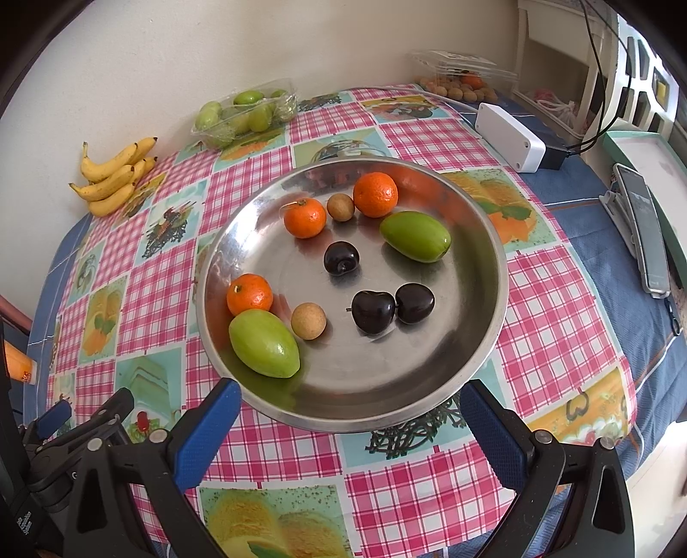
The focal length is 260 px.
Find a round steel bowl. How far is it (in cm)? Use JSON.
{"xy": [354, 382], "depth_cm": 17.1}
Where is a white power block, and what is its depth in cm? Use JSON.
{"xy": [516, 144], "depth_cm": 22.2}
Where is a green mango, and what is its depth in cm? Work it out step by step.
Pixel: (263, 344)
Endpoints: (239, 314), (291, 376)
Size in pixels = √((291 - 239)² + (376 - 314)²) = 81 px
Actual size ≈ 5.3 cm
Depth = focal length · actual size / size in pixels = 260 · 5.3 / 81 = 17.0 cm
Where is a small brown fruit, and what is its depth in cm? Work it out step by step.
Pixel: (308, 318)
Endpoints: (300, 337), (316, 304)
Size in pixels = √((316 - 300)² + (337 - 304)²) = 37 px
Actual size ≈ 2.5 cm
Depth = focal length · actual size / size in pixels = 260 · 2.5 / 37 = 17.6 cm
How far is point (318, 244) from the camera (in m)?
0.227
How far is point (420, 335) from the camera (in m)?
0.179
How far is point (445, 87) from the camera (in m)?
0.331
